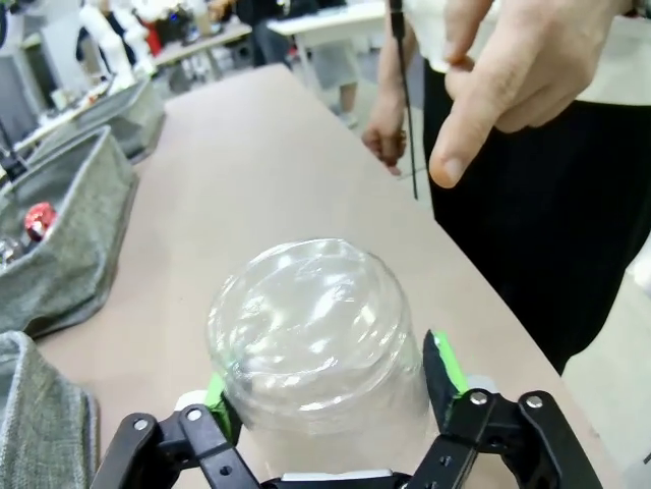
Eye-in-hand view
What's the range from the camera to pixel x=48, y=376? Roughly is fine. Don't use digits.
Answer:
one hundred seventy-seven millimetres
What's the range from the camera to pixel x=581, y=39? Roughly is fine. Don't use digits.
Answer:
one hundred twenty-four millimetres
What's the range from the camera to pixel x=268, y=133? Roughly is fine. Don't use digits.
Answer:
four hundred eighty-two millimetres
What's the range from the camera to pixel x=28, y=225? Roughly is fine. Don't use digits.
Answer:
three hundred fifty-three millimetres
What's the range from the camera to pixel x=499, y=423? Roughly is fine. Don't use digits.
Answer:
eighty-eight millimetres
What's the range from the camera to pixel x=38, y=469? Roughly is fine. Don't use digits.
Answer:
one hundred twenty-four millimetres
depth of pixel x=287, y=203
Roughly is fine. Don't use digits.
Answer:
three hundred forty-two millimetres
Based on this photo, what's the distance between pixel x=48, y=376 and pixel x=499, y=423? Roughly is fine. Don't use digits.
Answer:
two hundred forty millimetres
